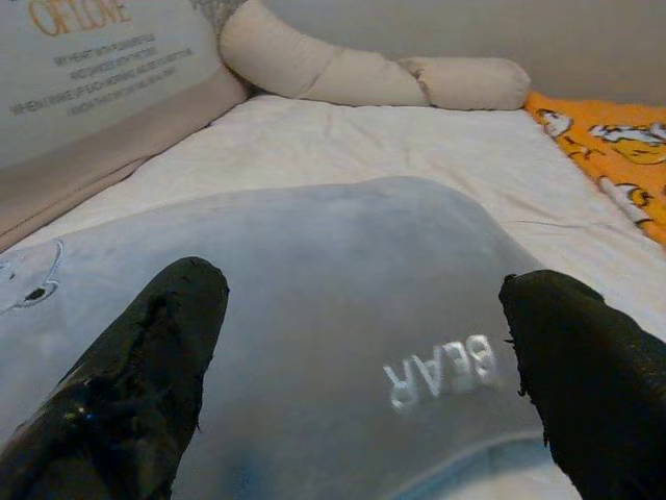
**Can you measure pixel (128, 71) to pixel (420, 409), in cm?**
66.7 centimeters

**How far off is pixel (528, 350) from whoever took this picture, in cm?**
9.0 centimeters

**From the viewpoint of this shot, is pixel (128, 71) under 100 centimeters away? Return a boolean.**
True

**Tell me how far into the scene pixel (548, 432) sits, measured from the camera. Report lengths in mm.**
82 millimeters

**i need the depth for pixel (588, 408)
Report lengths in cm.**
7.1 centimeters

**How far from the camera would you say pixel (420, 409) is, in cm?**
19.6 centimeters

